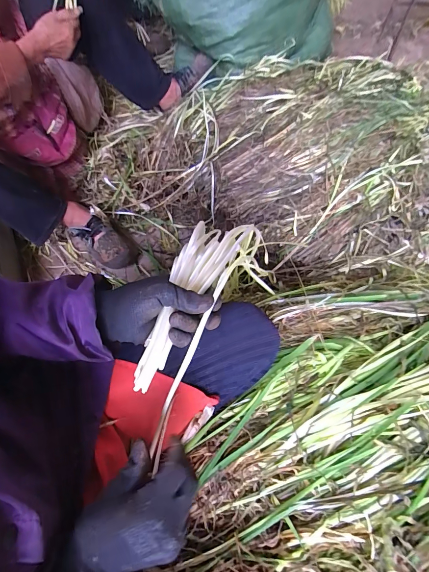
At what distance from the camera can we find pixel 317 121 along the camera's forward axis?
82.2cm

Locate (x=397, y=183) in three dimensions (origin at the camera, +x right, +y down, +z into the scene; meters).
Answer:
(0.414, -0.227, 0.828)

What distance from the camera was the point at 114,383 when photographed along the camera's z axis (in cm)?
38.8

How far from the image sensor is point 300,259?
0.772 metres

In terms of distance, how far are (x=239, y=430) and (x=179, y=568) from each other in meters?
0.184

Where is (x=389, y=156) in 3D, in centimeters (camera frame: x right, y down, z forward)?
(36.9, -27.2, 77.9)

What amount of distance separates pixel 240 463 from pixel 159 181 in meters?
0.741

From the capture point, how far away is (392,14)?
1.356 meters

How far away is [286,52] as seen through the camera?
103.0 centimetres

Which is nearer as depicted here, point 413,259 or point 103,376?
point 103,376

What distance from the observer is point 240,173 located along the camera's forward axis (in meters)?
0.796

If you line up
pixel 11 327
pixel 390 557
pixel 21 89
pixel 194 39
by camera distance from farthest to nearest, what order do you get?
1. pixel 194 39
2. pixel 21 89
3. pixel 390 557
4. pixel 11 327

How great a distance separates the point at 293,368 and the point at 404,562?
0.246m

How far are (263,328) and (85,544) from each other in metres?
0.312

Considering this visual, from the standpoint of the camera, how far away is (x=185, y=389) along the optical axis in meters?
0.405

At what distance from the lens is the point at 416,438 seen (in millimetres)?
433

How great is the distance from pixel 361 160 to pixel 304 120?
0.179 meters

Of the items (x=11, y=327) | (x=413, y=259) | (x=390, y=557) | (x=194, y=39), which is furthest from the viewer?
(x=194, y=39)

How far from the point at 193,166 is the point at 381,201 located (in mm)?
448

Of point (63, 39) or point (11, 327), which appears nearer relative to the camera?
point (11, 327)

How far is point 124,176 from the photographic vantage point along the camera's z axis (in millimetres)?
890

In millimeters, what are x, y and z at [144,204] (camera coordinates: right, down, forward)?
(-201, -214, 873)

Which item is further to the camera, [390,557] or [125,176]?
[125,176]
